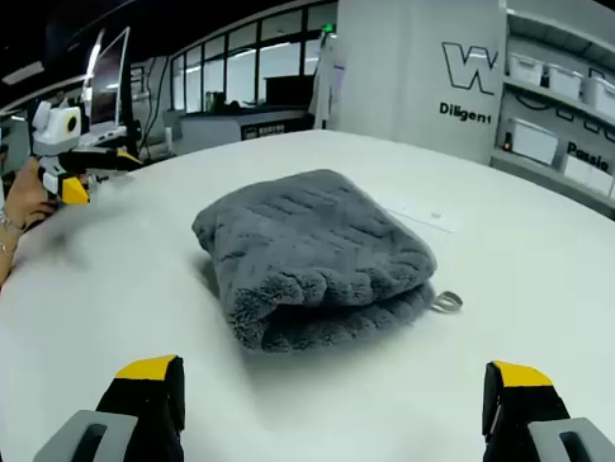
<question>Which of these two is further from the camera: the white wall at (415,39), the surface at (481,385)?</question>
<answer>The white wall at (415,39)</answer>
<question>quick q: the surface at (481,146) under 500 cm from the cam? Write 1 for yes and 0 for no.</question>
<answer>1</answer>
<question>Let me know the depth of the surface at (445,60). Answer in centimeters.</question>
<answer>189.0 cm</answer>
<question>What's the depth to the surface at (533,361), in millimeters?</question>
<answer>139 mm</answer>
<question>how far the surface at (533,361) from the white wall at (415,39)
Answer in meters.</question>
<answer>2.798 m</answer>
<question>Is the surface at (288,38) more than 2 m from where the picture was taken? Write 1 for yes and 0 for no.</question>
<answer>1</answer>
